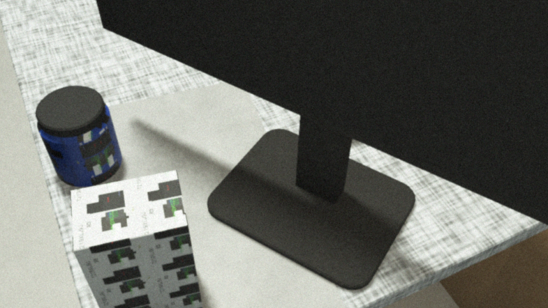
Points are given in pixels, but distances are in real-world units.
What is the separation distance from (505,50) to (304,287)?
1.096 feet

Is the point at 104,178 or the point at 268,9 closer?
the point at 268,9

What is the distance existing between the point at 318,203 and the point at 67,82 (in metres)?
0.428

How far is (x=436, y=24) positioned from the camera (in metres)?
0.440

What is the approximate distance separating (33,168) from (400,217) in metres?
1.263

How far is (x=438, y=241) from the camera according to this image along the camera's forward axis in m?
0.667

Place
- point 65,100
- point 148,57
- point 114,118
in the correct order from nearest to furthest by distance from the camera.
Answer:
point 65,100, point 114,118, point 148,57

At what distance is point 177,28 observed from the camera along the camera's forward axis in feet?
2.032

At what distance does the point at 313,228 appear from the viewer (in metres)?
0.665

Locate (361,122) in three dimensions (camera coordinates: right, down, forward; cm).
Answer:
(8.6, -3.1, 55.7)

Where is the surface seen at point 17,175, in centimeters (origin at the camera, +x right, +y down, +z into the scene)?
(-71.9, 6.1, 160.5)

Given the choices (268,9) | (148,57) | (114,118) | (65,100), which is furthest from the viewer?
(148,57)

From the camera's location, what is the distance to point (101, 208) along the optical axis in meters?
0.488

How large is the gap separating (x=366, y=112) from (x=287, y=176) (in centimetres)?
19.9

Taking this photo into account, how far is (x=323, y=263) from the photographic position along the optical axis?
634mm

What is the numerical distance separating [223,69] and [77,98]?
18.4cm

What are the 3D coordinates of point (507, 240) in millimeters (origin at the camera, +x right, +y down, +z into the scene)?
(280, 104, 674)

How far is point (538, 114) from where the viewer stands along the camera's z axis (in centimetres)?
44.2

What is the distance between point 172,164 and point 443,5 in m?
0.429

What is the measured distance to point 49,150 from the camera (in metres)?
0.668

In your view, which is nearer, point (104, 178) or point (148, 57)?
point (104, 178)

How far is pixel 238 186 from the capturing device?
0.706m
